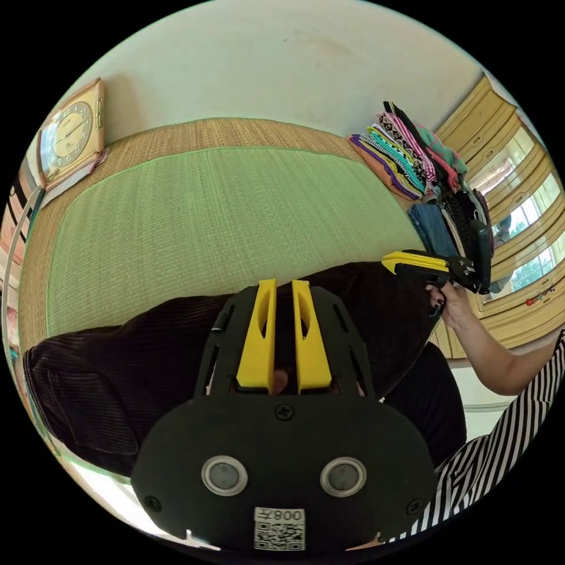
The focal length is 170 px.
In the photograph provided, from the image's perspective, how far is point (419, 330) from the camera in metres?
0.436

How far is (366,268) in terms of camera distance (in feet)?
1.413

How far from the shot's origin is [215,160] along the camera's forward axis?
438 millimetres

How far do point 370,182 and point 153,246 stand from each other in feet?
3.216

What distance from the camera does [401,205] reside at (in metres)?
0.767

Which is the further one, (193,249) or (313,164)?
(313,164)

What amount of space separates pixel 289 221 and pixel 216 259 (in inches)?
8.98

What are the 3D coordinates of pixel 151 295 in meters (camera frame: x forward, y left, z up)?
(0.283, 0.283, -0.014)

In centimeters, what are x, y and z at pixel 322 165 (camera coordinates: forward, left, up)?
(61.2, -16.6, 55.5)

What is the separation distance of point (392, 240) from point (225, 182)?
0.661 m

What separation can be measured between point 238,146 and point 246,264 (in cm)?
53.3

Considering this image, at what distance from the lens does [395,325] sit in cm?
40.7

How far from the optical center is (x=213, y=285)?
33.4cm

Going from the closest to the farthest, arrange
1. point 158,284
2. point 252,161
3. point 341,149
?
1. point 158,284
2. point 252,161
3. point 341,149

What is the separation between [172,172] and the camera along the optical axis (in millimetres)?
377

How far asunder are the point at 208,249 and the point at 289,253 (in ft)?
0.648

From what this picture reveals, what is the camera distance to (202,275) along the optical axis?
0.332 m

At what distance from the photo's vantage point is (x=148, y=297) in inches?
11.00

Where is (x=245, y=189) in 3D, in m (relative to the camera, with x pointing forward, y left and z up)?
(0.436, 0.119, 0.298)

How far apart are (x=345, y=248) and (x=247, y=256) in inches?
11.65

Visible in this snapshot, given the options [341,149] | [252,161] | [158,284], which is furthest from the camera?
[341,149]

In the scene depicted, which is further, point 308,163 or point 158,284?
point 308,163

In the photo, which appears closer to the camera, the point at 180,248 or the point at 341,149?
the point at 180,248
